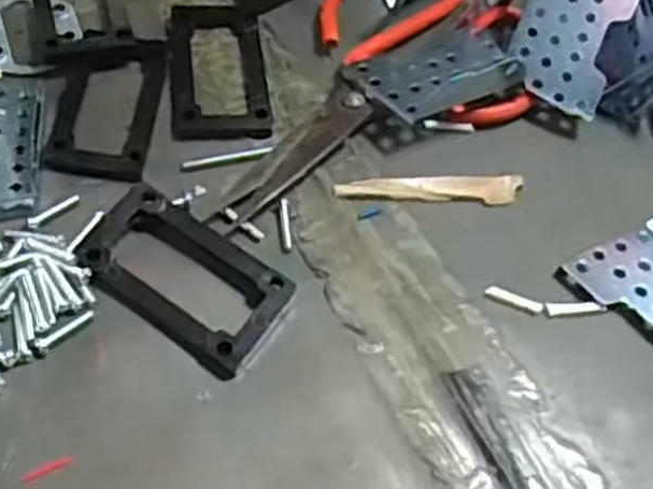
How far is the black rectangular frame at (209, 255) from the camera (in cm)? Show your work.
Edges: (102, 216), (263, 336)
Physical size ≈ 7.4 cm
Size in the image = √((263 − 102)² + (336 − 216)²) = 201 px
Focal length ≈ 860 px
Depth = focal length × physical size ÷ size in the image = 860 × 7.4 ÷ 201 = 31.7 cm
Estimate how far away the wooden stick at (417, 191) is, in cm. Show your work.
Edges: (333, 190), (520, 190)
Physical size ≈ 7.7 cm
Size in the image = 520 − 333 = 187 px
Depth = focal length × physical size ÷ size in the image = 860 × 7.7 ÷ 187 = 35.4 cm
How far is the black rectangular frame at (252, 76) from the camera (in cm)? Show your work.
Edges: (219, 5), (219, 139)
Physical size ≈ 6.0 cm
Size in the image = 139 − 5 = 134 px
Depth = focal length × physical size ÷ size in the image = 860 × 6.0 ÷ 134 = 38.5 cm
